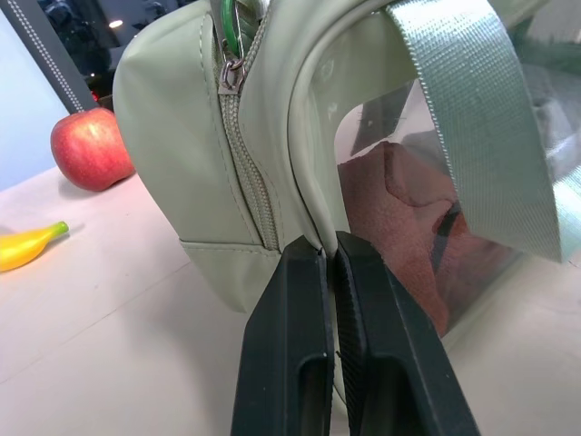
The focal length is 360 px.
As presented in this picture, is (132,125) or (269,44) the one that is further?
(132,125)

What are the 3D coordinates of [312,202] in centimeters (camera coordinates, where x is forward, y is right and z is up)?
(8.3, 0.5, 0.4)

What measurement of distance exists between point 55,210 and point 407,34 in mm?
440

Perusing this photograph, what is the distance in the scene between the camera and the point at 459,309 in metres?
0.165

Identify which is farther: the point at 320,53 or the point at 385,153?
the point at 385,153

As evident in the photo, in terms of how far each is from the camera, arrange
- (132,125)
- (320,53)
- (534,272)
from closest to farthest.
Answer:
(320,53) → (132,125) → (534,272)

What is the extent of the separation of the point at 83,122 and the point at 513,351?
42.6cm

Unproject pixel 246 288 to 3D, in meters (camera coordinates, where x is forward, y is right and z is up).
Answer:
(0.161, -0.020, -0.031)

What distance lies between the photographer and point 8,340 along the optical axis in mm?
246

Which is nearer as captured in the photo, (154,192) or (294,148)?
(294,148)

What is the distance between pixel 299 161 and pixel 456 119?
40 millimetres

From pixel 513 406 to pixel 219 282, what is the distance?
12.9 cm

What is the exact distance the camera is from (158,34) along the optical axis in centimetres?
12.2

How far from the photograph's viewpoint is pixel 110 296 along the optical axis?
0.253 meters

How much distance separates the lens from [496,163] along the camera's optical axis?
0.092m

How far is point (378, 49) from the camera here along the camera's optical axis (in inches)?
3.34

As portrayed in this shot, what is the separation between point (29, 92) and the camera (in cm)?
67.1

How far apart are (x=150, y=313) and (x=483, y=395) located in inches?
7.37

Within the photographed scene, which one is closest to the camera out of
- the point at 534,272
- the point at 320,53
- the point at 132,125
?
the point at 320,53

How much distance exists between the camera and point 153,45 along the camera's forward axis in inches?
4.77

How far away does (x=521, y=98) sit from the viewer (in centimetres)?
8.4

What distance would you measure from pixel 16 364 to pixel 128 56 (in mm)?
213

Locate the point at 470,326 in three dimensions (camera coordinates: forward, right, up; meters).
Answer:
(0.158, 0.080, -0.048)
